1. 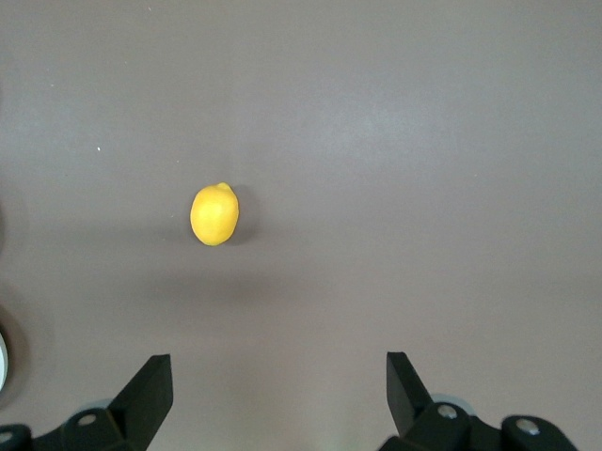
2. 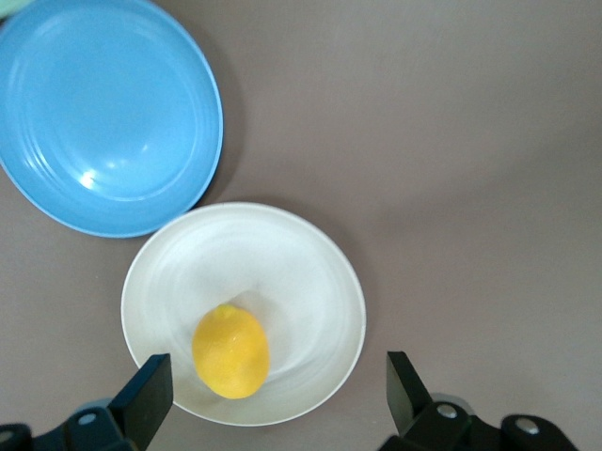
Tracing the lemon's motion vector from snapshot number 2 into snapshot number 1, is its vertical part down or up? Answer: up
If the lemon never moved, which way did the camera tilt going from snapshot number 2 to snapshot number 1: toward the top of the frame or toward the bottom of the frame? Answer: toward the bottom of the frame
